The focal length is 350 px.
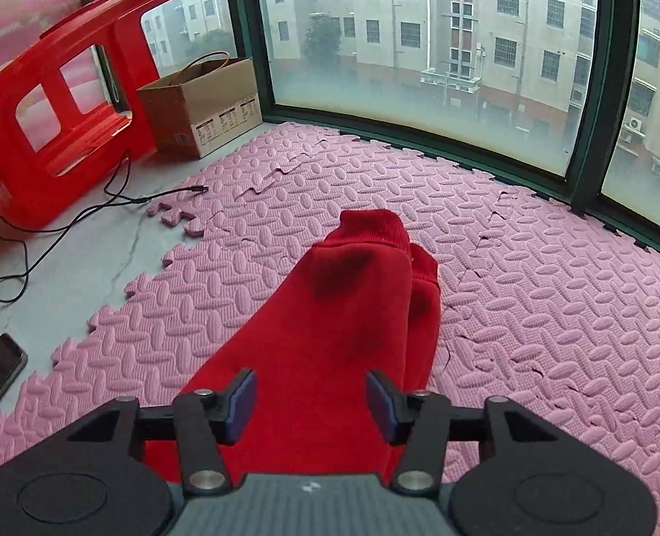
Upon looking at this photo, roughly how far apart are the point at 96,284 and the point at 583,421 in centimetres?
51.4

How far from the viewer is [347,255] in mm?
260

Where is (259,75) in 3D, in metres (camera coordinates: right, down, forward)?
(-0.133, -0.382, 0.619)

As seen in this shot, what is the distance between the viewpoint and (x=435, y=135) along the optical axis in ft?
1.730

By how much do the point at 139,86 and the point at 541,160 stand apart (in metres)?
0.706

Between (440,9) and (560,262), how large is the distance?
37.8cm

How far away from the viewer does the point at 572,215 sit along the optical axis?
39.3 cm

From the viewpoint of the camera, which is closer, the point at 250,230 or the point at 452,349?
the point at 452,349

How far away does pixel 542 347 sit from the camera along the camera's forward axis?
258 millimetres

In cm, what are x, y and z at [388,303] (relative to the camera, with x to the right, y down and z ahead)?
(3.8, 2.3, 22.7)

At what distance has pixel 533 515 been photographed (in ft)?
0.129

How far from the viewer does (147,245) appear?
1.325 ft

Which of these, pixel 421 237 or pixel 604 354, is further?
pixel 421 237

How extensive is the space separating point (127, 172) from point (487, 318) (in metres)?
0.629

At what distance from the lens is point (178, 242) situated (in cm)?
40.1

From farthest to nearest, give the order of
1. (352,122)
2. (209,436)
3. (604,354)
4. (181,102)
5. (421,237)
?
(352,122) → (181,102) → (421,237) → (604,354) → (209,436)

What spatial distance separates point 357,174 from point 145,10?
529 millimetres

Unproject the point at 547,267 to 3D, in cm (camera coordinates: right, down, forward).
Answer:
(23.1, -0.5, 32.6)

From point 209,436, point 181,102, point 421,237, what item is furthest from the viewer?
point 181,102

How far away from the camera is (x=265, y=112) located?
66.4 centimetres

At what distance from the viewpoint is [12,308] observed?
33.5 cm

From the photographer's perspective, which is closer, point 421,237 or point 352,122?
point 421,237

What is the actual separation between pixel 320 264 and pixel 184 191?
304mm
